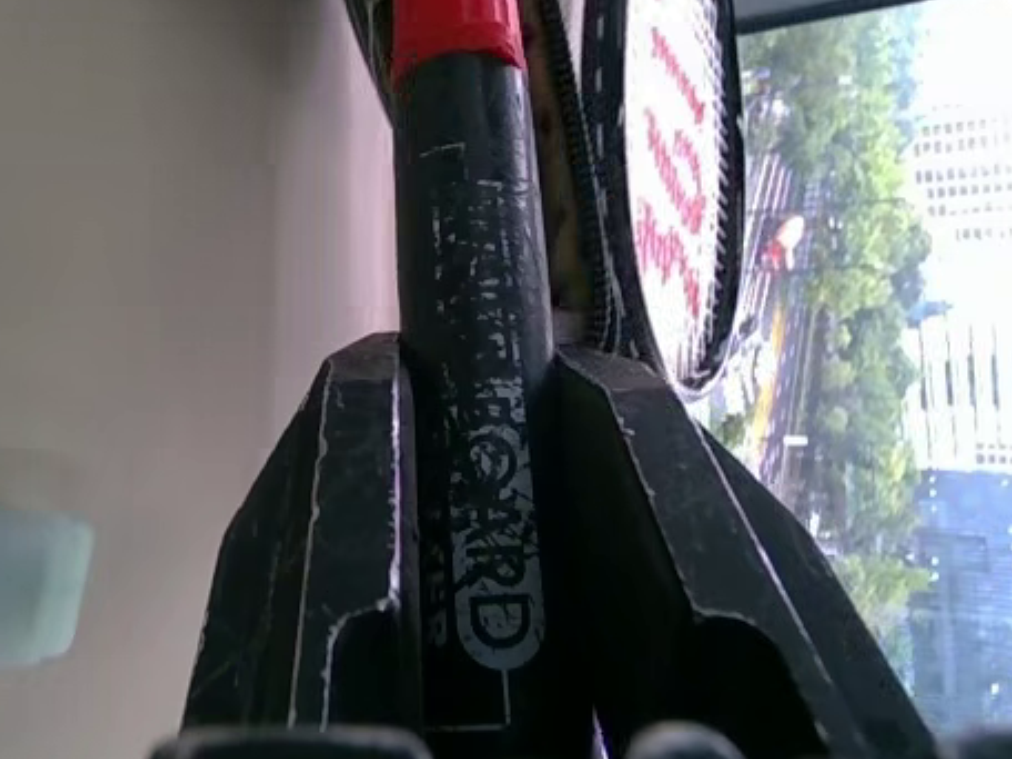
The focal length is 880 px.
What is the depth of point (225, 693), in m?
0.06
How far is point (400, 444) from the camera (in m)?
0.07
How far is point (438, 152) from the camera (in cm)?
9.7
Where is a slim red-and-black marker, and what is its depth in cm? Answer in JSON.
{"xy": [498, 682], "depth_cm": 6.7}
